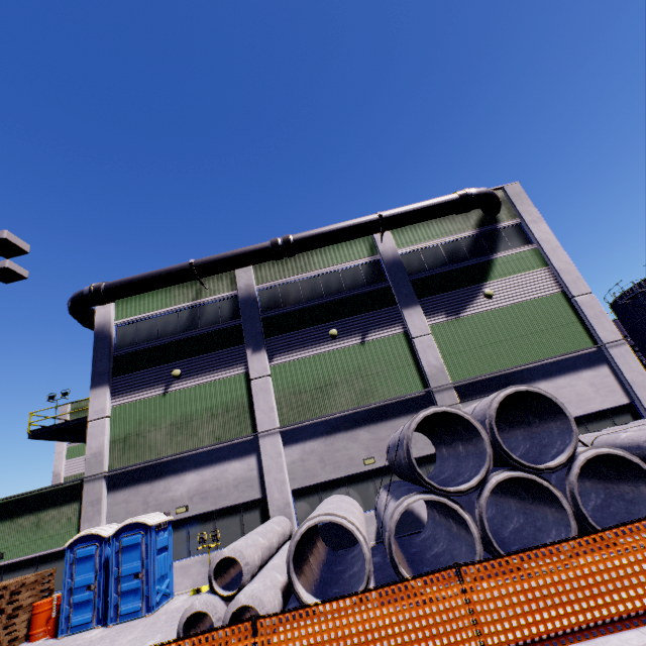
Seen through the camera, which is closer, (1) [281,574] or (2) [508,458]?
(2) [508,458]

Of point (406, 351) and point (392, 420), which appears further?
point (406, 351)

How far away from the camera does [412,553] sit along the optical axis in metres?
9.80

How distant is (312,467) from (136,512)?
7.75m

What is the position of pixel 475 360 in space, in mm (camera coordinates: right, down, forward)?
(7090, 1755, 14977)

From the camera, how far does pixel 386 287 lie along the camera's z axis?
16969mm

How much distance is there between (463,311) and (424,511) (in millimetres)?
9140

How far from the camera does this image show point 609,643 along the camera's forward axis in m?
4.07

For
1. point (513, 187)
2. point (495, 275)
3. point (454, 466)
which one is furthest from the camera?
point (513, 187)

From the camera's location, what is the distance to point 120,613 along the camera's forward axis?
35.1ft

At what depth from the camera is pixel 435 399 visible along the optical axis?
14.3m

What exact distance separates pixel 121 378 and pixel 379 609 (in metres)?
16.2

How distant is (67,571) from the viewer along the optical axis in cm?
1143

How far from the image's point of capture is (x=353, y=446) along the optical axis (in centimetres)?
1402

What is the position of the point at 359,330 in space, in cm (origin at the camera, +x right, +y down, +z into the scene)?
(184, 38, 1614)

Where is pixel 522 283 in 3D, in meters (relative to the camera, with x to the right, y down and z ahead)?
(10.06, -2.01, 16.30)

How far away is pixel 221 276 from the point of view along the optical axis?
719 inches

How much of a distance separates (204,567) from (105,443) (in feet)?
23.3

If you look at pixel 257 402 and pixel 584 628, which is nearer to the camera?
pixel 584 628

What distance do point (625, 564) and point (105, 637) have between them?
13.4 meters

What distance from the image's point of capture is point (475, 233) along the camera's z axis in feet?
58.2

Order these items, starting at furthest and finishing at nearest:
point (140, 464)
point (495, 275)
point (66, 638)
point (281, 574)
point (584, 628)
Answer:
1. point (495, 275)
2. point (140, 464)
3. point (66, 638)
4. point (281, 574)
5. point (584, 628)

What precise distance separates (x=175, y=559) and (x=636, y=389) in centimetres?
2040
